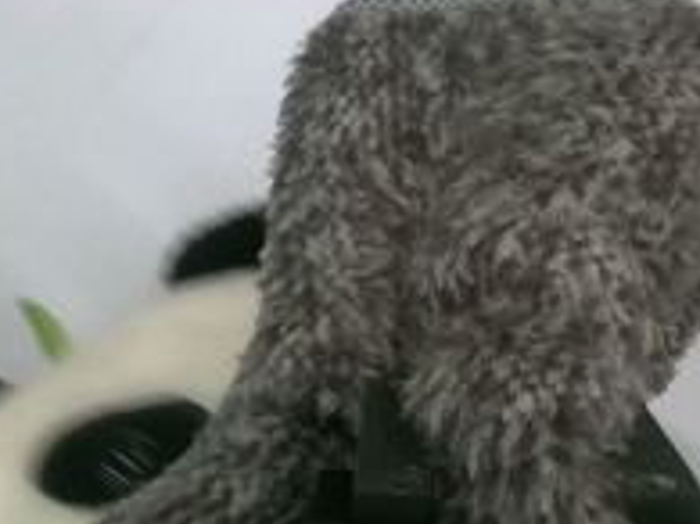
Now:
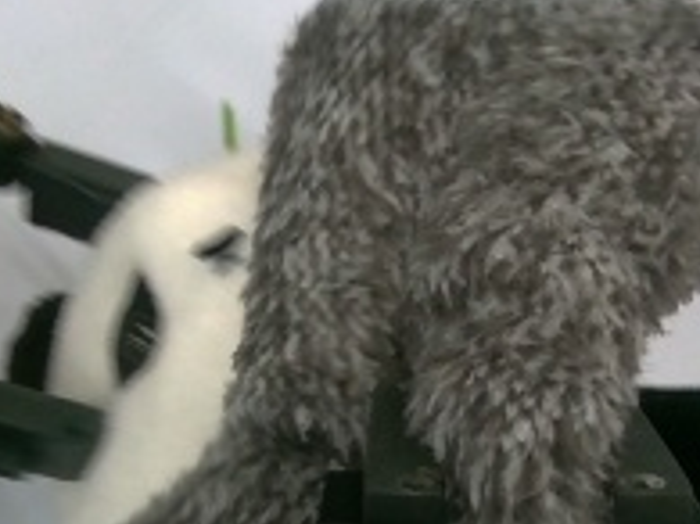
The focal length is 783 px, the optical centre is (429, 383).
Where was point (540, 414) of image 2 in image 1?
moved
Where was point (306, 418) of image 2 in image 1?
moved
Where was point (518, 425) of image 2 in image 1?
moved
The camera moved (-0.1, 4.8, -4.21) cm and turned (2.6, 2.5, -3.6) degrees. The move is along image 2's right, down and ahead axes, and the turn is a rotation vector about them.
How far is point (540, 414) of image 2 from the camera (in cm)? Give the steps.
In image 1: it moved, so can't triangulate
Estimated depth ≈ 7.9 cm
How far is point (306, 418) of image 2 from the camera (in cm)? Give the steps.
In image 1: it moved, so can't triangulate
Estimated depth ≈ 9.6 cm
